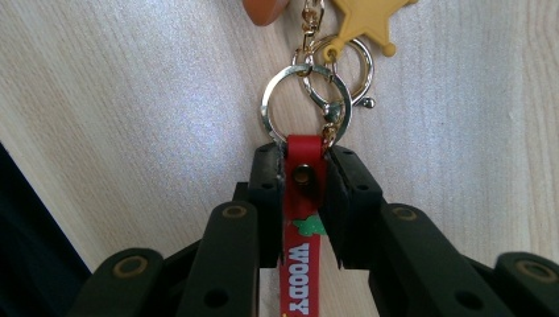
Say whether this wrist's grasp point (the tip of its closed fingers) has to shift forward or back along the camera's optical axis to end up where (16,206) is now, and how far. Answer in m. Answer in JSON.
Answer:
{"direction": "forward", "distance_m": 0.045}

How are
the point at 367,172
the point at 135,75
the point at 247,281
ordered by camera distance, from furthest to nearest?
the point at 135,75 → the point at 367,172 → the point at 247,281

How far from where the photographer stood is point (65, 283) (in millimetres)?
187

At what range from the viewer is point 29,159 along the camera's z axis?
0.385 feet

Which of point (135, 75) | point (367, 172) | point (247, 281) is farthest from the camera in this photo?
point (135, 75)

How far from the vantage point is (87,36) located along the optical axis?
99 mm

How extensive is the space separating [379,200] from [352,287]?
0.088 m

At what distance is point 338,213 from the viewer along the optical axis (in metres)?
0.084

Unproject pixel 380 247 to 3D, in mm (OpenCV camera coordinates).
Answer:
(26, 23, 73)

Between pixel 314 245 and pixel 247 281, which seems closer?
pixel 247 281

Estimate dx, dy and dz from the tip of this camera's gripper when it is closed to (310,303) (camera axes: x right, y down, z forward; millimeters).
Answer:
(4, 55, 8)

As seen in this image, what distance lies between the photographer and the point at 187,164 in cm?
11.7

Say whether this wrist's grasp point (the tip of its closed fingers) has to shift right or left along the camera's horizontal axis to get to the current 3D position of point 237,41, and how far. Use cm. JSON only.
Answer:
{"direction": "left", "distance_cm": 2.3}

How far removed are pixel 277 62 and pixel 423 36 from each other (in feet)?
0.161

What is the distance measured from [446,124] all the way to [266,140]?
0.066 meters

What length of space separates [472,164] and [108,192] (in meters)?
0.148

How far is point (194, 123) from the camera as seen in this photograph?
111 millimetres

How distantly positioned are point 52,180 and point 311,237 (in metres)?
0.111

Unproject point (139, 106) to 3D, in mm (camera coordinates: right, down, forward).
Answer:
(-53, -20, 108)

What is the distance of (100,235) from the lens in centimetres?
13.1

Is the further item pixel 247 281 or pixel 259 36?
pixel 259 36

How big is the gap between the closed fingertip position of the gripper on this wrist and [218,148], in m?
0.035

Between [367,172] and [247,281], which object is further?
[367,172]

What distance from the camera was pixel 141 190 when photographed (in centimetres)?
12.2

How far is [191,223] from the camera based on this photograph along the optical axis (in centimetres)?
12.8

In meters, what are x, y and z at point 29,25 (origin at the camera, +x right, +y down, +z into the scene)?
(-0.085, -0.045, 0.098)
